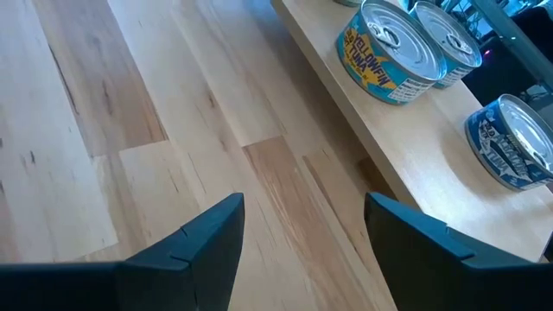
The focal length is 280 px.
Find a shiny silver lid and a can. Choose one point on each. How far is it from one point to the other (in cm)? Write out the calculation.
Shiny silver lid: pixel (402, 41), depth ≈ 21.6 cm
Can: pixel (390, 54), depth ≈ 19.3 cm
Gap across the image ≈ 2.6 cm
Depth gap = 21.6 − 19.3 = 2.3 cm
Total distance = √(gap across the image² + depth gap²) = √(2.6² + 2.3²) = 3.5 cm
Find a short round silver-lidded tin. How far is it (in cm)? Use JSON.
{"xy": [442, 27], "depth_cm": 27.9}
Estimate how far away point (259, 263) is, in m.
0.17
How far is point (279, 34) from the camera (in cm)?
28.1
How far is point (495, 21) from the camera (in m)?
2.24
